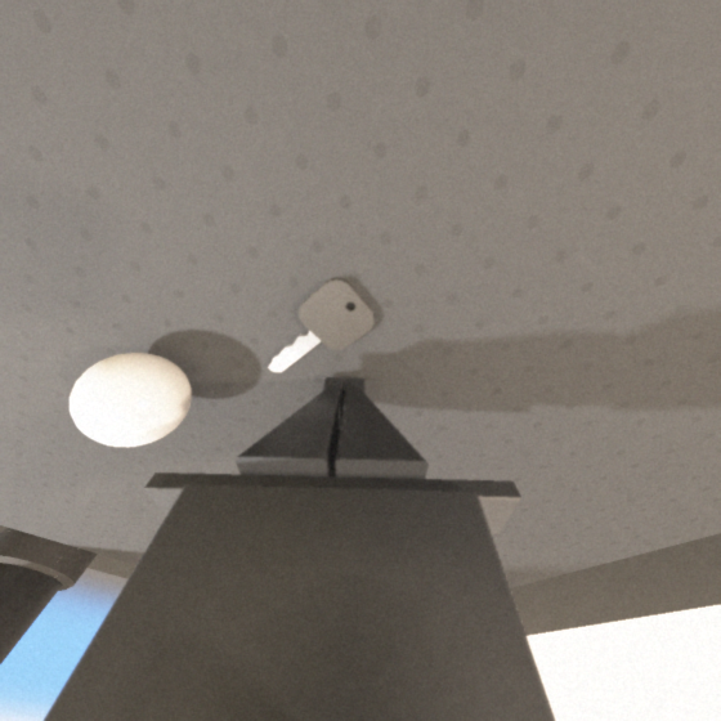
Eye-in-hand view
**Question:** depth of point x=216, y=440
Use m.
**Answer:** In this image, the depth of point x=216, y=440 is roughly 0.165 m.

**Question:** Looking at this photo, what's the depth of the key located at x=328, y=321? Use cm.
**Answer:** The camera sees the key located at x=328, y=321 at a depth of 11.1 cm.

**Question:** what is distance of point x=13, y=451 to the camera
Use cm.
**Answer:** Looking through the camera, point x=13, y=451 is about 18.5 cm away.

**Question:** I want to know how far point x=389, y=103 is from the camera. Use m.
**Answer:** The camera is separated from point x=389, y=103 by 0.076 m.

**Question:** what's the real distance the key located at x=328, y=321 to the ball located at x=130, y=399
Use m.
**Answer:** The Euclidean distance from the key located at x=328, y=321 to the ball located at x=130, y=399 measures 0.082 m.

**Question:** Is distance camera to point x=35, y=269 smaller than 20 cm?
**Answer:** Yes

